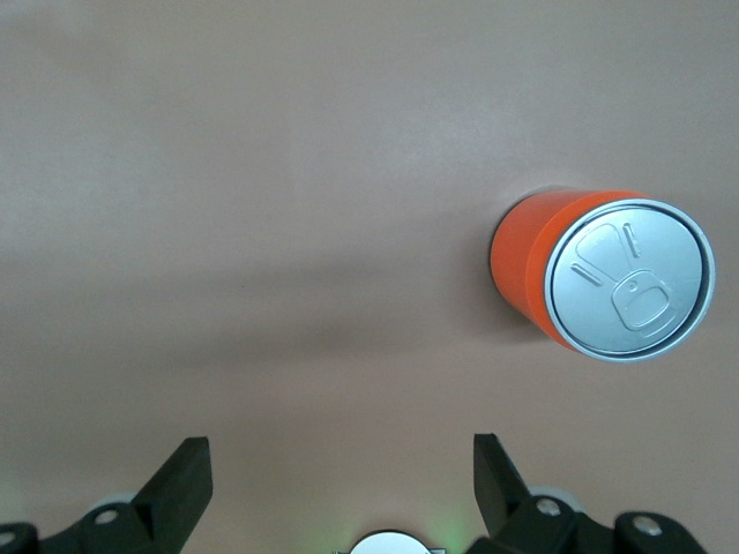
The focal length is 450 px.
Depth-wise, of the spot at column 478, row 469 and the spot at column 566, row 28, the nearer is the spot at column 478, row 469.
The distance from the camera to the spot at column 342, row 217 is 0.630 m.
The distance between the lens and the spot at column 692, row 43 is 0.570 m.
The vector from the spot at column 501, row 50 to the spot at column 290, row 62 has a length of 0.279 m.
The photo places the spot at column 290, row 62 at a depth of 0.592 m.
